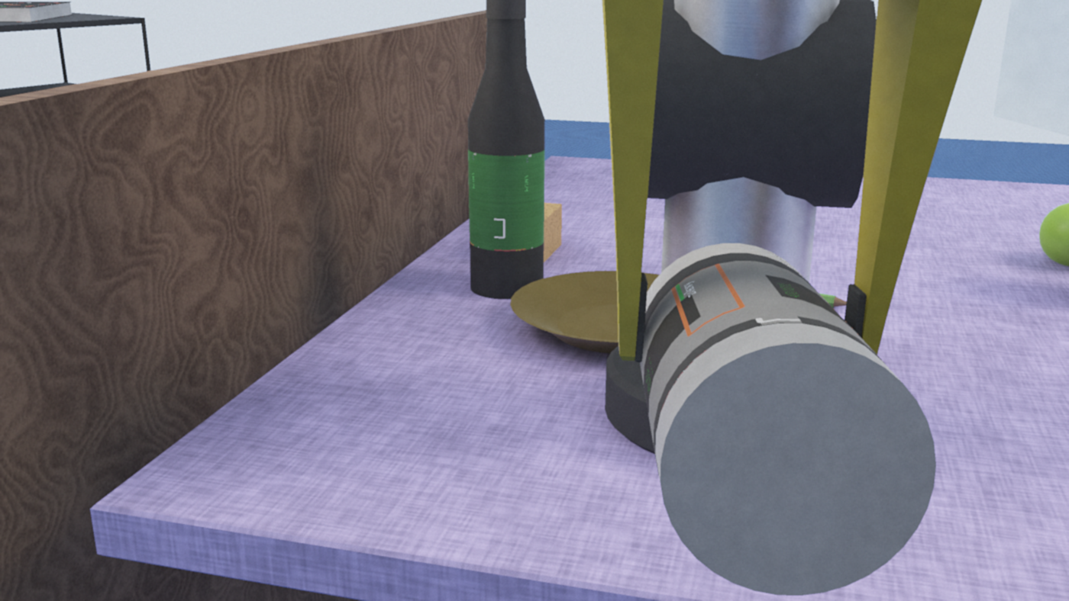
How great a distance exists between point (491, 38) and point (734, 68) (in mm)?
308

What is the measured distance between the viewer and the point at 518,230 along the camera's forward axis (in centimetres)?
79.2

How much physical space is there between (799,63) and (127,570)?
0.494 metres

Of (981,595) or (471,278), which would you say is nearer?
(981,595)

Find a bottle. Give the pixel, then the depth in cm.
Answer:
(777,427), 20.7 cm

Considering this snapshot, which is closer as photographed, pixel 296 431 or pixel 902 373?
pixel 296 431

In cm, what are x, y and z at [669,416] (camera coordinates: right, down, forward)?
(2.8, 2.4, 21.3)

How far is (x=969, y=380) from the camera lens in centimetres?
66.1

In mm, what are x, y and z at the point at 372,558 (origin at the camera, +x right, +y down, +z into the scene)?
(-75, 120, 473)

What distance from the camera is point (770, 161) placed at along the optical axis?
1.662 feet

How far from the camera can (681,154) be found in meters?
0.514

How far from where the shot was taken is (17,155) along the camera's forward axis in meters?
0.514

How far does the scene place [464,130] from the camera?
3.886 feet

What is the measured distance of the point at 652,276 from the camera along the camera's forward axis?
2.634 ft

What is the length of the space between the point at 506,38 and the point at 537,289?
18.9 centimetres

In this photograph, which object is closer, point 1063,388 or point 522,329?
point 1063,388

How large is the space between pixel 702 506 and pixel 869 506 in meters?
0.034

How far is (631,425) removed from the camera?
56.7 centimetres
